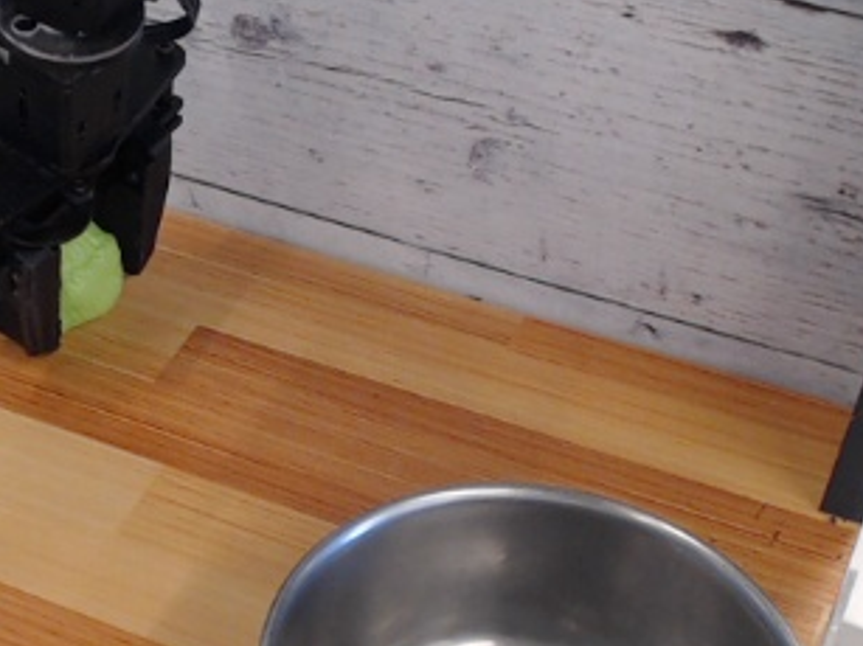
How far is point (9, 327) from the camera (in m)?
0.515
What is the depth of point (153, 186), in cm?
51.6
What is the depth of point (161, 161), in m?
0.511
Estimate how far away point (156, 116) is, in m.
0.508
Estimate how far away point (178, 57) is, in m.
0.503
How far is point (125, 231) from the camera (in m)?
0.537
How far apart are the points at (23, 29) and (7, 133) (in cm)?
4.3
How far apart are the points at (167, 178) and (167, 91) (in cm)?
2.6
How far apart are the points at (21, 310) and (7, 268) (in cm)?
1.6
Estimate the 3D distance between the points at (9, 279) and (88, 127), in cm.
4.8
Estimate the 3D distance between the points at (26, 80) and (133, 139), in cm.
6.0
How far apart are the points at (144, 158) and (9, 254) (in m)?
0.060
